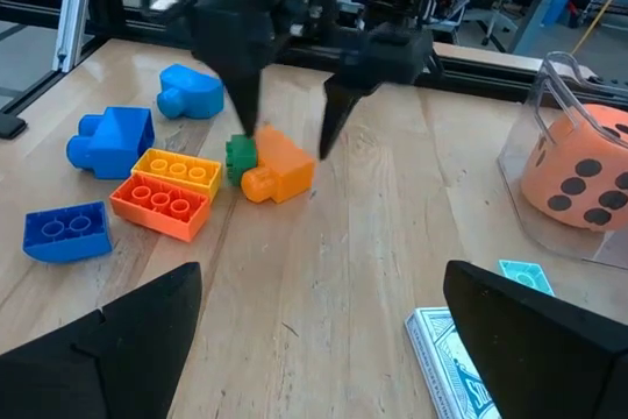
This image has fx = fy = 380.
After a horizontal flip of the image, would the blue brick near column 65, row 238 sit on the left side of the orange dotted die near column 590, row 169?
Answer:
no
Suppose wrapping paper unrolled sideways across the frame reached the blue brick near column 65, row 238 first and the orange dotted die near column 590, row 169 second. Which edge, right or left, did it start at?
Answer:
left
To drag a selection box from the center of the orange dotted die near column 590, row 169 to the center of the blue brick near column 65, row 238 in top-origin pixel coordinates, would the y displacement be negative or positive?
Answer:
positive
